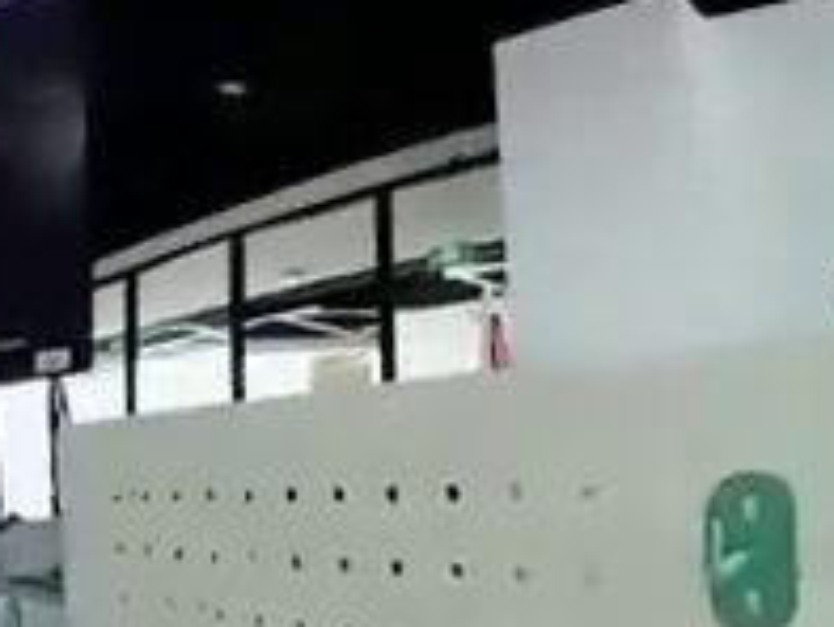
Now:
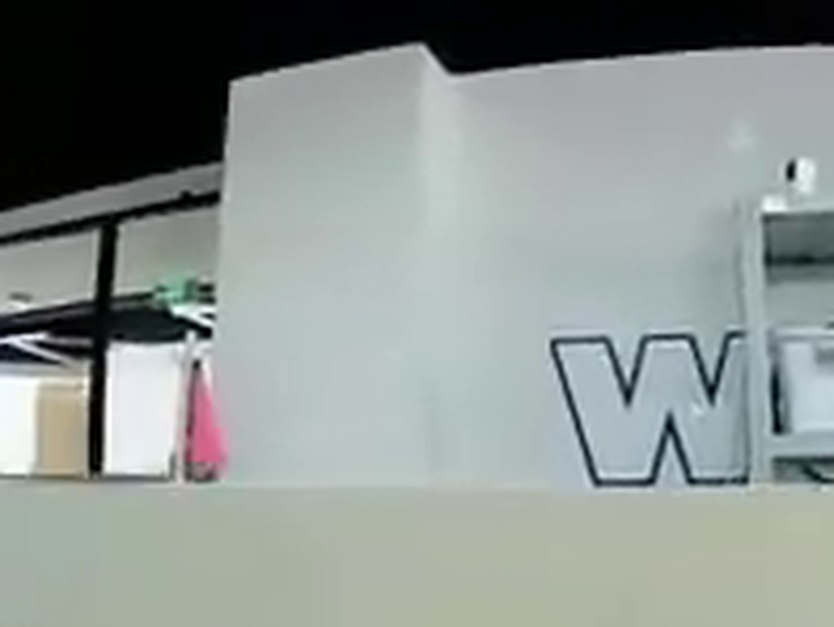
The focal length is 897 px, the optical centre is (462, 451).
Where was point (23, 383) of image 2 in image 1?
[299, 358]
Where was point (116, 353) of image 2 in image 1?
[404, 318]
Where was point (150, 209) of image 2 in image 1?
[423, 175]
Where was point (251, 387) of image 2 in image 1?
[552, 337]
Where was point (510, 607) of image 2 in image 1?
out of view
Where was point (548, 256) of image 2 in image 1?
[828, 188]
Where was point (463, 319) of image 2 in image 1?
[753, 257]
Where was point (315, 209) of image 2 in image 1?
[596, 160]
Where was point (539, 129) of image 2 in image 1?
[803, 63]
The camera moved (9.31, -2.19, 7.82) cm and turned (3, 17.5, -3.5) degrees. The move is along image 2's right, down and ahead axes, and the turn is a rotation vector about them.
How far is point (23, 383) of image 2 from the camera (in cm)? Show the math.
Same point in image 1: (299, 358)
Lens distortion: too large to triangulate
Depth by eye ≈ 409.8 cm
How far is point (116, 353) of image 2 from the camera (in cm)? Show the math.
Same point in image 1: (404, 318)
Lens distortion: too large to triangulate
Depth by eye ≈ 389.1 cm
